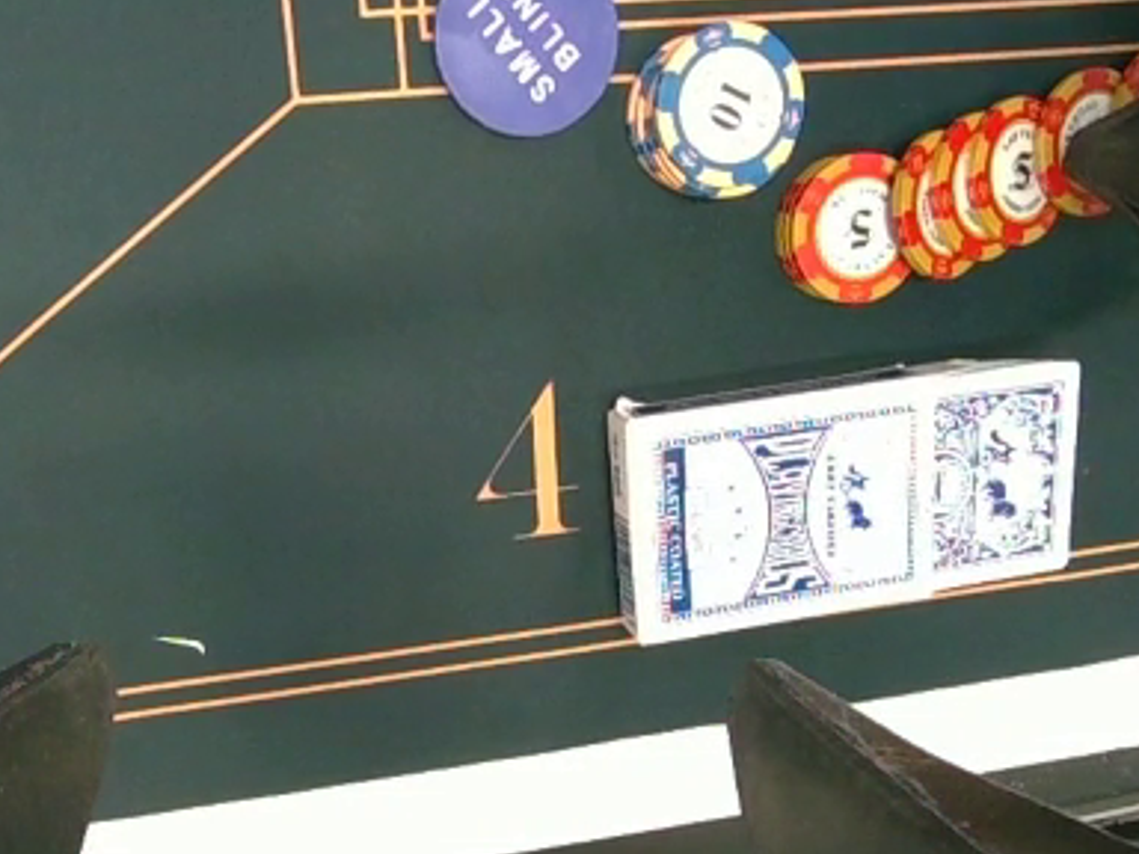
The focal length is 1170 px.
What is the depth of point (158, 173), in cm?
29.0
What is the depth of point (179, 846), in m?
0.343
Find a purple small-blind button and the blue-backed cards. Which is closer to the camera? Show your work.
Purple small-blind button: at (526, 31), depth ≈ 29.5 cm
Blue-backed cards: at (846, 502), depth ≈ 33.1 cm
Comparison: 29.5 < 33.1
Closer to the camera: purple small-blind button
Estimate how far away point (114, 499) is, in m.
0.310
